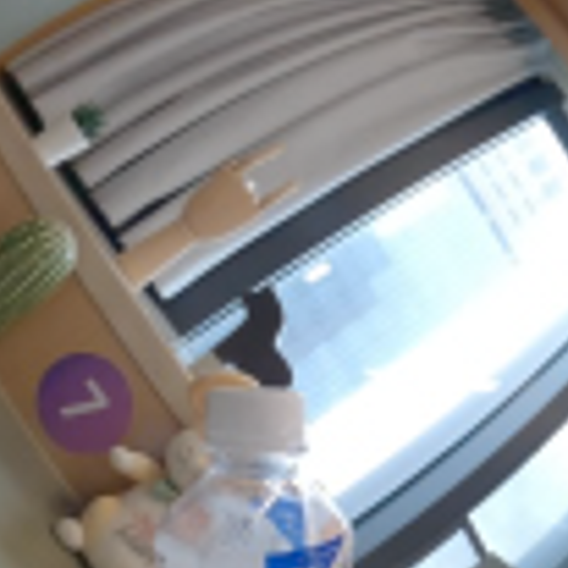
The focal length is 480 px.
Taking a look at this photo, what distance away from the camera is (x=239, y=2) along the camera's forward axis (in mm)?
896

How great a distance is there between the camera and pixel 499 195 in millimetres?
1360

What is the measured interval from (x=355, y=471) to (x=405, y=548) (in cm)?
25.4

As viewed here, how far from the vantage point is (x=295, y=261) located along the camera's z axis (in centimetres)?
109.1

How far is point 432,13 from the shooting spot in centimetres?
105.1

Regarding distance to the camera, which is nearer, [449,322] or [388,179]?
[388,179]

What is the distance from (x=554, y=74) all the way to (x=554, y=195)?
42.9 cm

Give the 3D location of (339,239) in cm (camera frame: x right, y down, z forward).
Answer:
(13.5, -11.2, 117.8)

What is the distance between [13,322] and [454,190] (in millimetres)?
1208

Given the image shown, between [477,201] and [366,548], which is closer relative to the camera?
[366,548]

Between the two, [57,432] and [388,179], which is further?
[388,179]

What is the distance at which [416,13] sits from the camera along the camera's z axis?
1.03m

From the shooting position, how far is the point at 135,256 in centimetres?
62.7

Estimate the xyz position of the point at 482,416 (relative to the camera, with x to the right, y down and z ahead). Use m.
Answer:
(0.596, 0.363, 1.309)

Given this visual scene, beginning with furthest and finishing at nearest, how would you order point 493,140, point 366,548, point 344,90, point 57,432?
1. point 493,140
2. point 366,548
3. point 344,90
4. point 57,432

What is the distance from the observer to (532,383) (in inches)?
52.09

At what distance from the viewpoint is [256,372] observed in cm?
59.8

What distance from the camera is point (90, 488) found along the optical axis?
1.627ft

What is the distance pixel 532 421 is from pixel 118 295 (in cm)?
113.8

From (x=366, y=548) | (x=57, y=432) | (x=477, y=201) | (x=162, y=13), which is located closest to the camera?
(x=57, y=432)

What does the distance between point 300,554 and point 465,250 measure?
1.35 m

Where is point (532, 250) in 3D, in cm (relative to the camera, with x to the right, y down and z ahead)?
(77.6, -14.0, 137.6)

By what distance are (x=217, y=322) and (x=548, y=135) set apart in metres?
1.27
